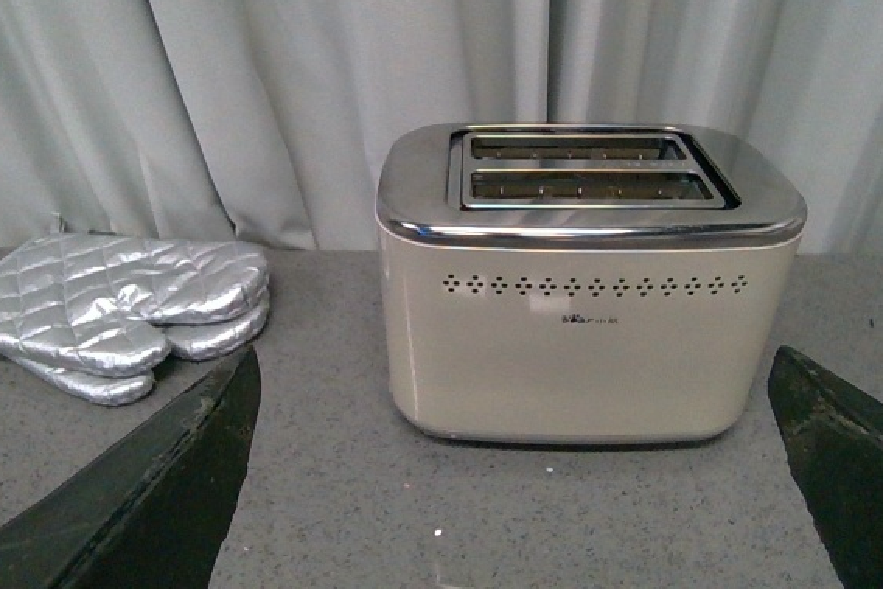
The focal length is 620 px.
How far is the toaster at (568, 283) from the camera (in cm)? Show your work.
Physical span ≈ 23.1 cm
Edges: (382, 282), (783, 286)
Apparent span = √((783 - 382)² + (286 - 282)²) = 401 px
Depth = focal length · physical span / apparent span = 620 · 23.1 / 401 = 35.7 cm
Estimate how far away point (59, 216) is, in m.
0.621
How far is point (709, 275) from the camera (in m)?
0.337
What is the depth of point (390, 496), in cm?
39.2
